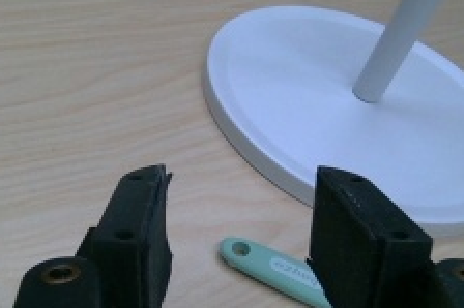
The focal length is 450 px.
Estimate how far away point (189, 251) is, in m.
0.200
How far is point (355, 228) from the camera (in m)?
0.086
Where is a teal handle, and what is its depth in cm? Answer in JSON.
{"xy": [282, 271], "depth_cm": 19.4}
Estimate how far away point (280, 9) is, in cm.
33.7
